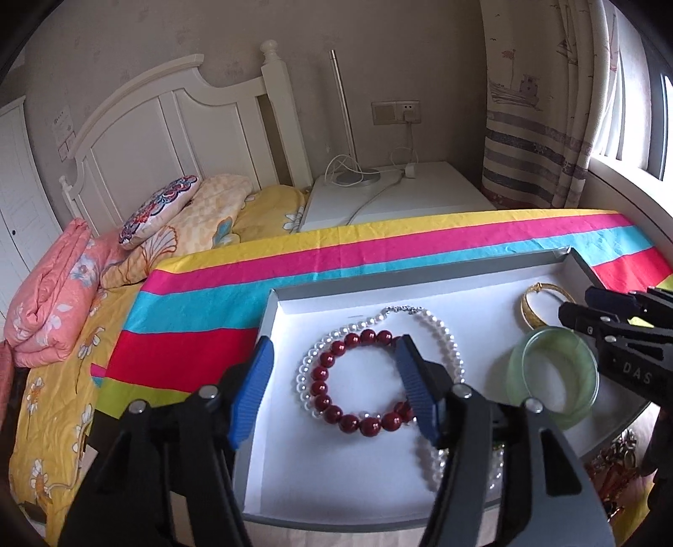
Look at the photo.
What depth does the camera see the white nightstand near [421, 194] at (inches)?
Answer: 26.5
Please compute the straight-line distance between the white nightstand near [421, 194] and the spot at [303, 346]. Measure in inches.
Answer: 24.4
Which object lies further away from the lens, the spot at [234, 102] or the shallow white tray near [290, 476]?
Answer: spot at [234, 102]
